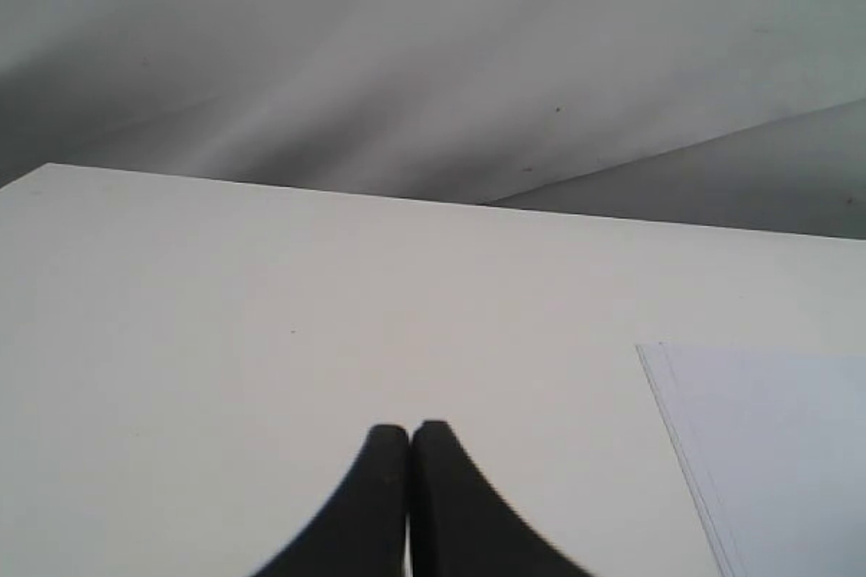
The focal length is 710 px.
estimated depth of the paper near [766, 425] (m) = 0.42
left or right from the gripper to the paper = right
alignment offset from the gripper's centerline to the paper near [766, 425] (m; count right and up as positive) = [0.21, -0.14]
